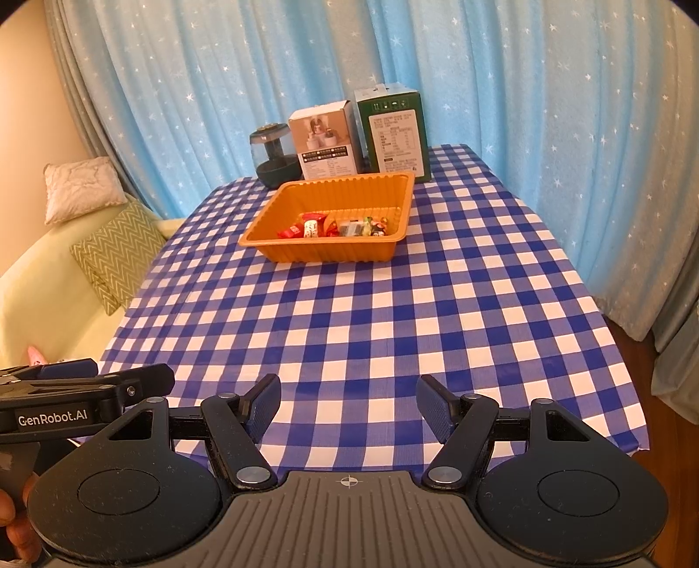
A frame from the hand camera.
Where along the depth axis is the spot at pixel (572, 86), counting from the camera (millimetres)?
580 millimetres
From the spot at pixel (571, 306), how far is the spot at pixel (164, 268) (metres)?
0.763 metres
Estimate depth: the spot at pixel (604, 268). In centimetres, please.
98.1 centimetres
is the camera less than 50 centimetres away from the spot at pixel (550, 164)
no
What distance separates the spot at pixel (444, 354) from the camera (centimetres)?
35.5 centimetres
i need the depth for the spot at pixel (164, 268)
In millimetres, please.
644 millimetres
